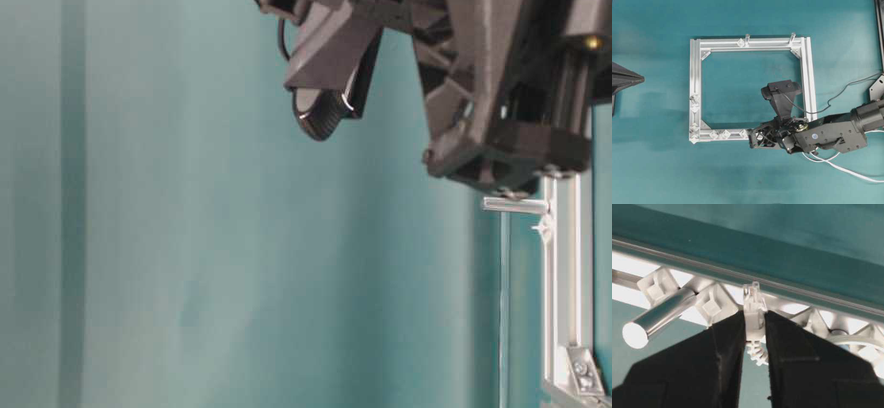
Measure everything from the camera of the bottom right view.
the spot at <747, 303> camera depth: 158 millimetres
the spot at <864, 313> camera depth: 168 millimetres
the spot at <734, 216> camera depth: 200 millimetres
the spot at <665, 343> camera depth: 241 millimetres
